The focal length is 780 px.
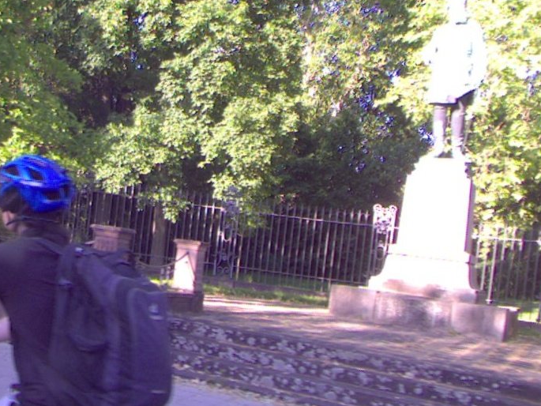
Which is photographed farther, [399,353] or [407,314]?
[407,314]

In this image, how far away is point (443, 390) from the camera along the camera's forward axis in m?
8.15

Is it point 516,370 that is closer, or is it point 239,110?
point 516,370

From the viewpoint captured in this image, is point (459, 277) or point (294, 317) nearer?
point (294, 317)

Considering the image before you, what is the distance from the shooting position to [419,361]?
9.06 metres

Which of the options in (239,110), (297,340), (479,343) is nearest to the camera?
(297,340)

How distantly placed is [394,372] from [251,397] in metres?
1.70

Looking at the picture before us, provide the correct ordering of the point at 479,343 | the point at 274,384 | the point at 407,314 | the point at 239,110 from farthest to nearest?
the point at 239,110
the point at 407,314
the point at 479,343
the point at 274,384

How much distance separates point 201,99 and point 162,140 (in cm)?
177

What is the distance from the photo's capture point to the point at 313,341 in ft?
31.4

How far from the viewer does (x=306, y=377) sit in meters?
8.56

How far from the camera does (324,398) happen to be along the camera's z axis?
8.16m

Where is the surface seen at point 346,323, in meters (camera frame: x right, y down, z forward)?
(1.14, 1.83, 12.74)

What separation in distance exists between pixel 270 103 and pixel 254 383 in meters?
16.8

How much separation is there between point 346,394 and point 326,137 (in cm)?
5156

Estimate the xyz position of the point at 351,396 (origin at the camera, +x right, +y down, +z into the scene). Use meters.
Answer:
(0.77, 1.86, 8.01)

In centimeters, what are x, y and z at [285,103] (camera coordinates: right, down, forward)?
(36, -288, 2437)

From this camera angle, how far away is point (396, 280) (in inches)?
546

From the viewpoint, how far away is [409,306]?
13.2m

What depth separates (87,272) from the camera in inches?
87.3

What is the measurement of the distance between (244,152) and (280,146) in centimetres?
365

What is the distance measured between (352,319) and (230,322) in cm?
363

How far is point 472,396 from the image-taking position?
8057 millimetres
